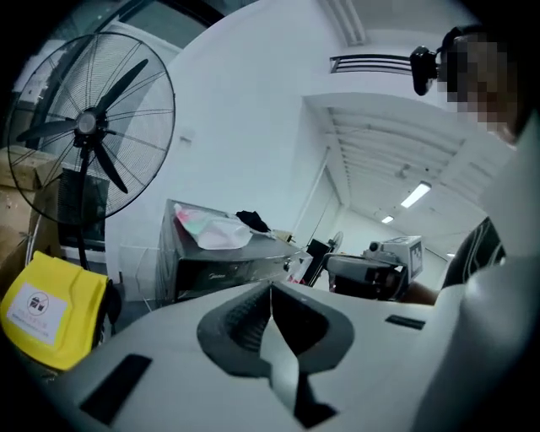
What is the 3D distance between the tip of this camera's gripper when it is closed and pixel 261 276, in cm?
38.0

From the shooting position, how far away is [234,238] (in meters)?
0.378

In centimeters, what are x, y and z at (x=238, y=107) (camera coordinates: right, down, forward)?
(-24.2, -85.9, 79.5)

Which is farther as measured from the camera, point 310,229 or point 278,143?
point 310,229

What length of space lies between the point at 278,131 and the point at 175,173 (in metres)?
1.026

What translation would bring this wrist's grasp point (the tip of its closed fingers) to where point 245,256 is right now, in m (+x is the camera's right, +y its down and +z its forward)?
(-0.081, 0.069, 0.272)

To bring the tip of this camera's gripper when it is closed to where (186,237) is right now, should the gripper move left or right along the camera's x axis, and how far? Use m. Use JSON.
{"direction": "left", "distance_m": 0.240}

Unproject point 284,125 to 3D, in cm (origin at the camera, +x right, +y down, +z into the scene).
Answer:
(16.4, -98.5, 117.7)

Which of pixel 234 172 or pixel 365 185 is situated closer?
pixel 234 172

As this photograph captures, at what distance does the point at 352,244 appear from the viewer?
4.648m

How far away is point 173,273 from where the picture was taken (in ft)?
0.823

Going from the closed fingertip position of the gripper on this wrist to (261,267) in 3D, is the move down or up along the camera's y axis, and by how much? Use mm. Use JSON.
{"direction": "down", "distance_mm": 121}

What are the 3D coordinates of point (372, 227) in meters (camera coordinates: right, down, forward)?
(4.115, 0.395, 4.260)

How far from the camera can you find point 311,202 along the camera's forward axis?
9.008ft

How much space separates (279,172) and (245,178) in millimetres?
468

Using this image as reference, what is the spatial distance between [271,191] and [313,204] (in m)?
1.757

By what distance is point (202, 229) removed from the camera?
0.299 m

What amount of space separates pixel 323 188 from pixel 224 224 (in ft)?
10.188

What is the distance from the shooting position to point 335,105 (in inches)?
43.14

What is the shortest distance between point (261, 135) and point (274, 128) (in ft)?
0.637

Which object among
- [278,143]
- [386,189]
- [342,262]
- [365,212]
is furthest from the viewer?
[365,212]

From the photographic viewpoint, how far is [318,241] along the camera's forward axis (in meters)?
2.258

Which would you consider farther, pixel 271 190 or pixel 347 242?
pixel 347 242

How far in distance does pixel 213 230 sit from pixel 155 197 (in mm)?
728

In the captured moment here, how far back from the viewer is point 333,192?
3.647 meters

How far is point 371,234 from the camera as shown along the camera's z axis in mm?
4236

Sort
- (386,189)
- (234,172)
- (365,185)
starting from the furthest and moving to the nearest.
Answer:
(365,185), (386,189), (234,172)
